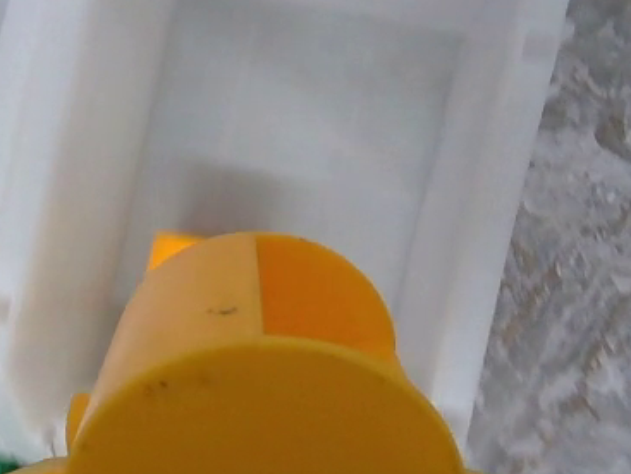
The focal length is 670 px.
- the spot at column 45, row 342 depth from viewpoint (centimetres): 18
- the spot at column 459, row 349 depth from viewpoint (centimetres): 16
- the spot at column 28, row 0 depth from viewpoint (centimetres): 16
